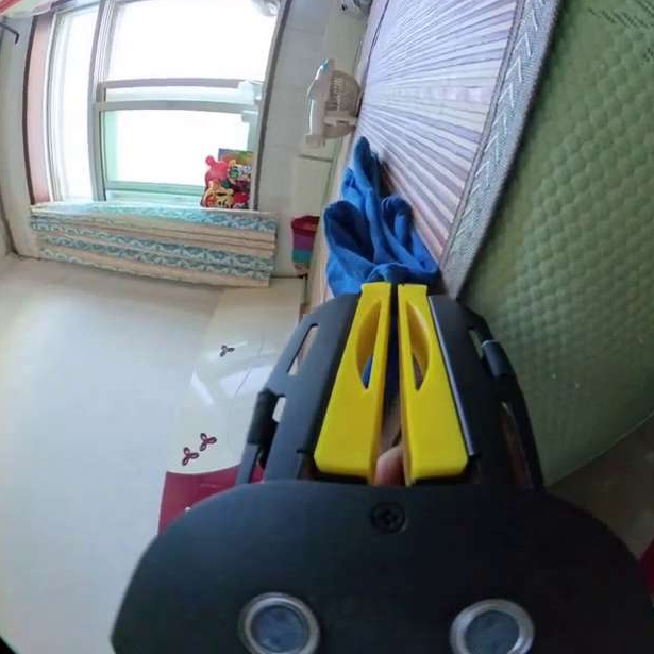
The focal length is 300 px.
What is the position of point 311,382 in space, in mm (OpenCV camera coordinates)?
(-4, 15, 81)

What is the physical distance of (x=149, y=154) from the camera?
211.6 cm

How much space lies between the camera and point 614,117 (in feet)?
0.20

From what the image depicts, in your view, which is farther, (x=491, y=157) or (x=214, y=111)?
(x=214, y=111)

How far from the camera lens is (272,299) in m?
2.29

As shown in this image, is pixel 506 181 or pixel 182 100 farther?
pixel 182 100

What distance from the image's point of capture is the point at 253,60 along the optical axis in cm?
163.2

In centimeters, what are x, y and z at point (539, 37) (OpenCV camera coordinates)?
(8.8, -12.8, 6.7)

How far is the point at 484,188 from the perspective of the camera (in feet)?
0.43

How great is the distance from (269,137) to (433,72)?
6.458 feet

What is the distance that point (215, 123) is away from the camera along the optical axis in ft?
6.47

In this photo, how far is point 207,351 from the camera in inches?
75.39

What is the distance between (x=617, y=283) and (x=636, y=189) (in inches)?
1.82

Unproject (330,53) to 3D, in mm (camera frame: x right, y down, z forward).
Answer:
(-70, -1727, 1412)

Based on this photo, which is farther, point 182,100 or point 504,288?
point 182,100

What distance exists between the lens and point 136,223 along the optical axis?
6.772 feet

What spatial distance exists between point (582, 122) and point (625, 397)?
170mm

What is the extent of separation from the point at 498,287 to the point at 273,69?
7.158ft

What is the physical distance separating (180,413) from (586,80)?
1.88m

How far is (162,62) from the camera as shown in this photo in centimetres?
161.0

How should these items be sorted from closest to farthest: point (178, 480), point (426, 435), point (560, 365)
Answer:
1. point (426, 435)
2. point (560, 365)
3. point (178, 480)

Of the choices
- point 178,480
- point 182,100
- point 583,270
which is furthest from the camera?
point 182,100

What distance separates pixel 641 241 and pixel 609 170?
37mm
